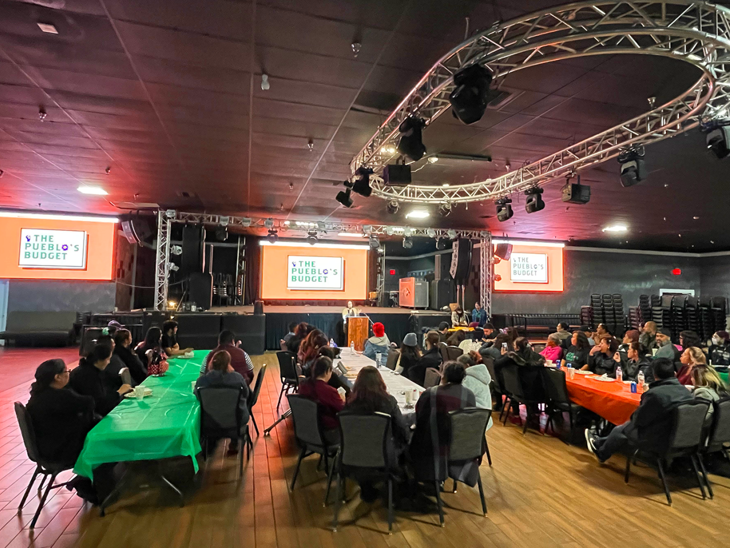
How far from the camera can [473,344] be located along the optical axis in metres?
6.75

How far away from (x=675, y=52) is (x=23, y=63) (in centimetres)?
563

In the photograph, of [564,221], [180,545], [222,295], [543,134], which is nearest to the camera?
[180,545]

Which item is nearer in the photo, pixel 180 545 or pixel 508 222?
pixel 180 545

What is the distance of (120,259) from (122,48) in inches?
416

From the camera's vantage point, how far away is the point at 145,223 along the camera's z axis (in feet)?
36.8

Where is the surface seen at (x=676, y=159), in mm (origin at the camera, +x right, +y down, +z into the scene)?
(4722, -1732, 6117)

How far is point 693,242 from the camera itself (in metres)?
14.6

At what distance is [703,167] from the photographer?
253 inches

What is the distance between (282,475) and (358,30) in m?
3.84

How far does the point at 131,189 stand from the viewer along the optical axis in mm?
8395

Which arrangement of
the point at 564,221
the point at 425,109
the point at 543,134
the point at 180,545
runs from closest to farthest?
the point at 180,545 < the point at 425,109 < the point at 543,134 < the point at 564,221

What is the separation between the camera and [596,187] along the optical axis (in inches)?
304

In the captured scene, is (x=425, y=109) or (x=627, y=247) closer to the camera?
(x=425, y=109)

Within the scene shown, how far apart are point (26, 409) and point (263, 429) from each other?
256 centimetres

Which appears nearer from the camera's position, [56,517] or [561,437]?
[56,517]

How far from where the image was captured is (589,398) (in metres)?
4.28

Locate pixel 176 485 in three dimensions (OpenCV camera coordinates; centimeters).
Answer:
(-157, 176, 336)

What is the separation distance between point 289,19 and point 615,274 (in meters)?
17.5

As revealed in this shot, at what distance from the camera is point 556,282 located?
15.4 metres

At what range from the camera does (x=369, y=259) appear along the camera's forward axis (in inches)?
651

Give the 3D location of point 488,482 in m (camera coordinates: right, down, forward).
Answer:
(1.09, 1.84, 3.55)

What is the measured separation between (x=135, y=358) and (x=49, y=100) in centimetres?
300
